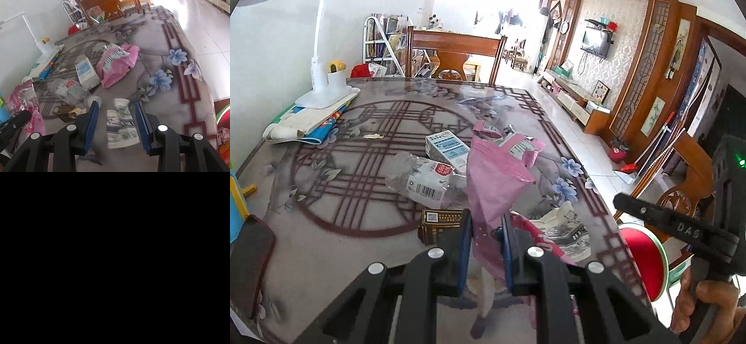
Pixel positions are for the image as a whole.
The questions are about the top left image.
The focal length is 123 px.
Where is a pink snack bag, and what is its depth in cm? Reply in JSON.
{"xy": [116, 64], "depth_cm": 28.8}
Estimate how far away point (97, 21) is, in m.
1.152
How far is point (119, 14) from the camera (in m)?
0.745
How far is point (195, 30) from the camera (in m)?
1.473
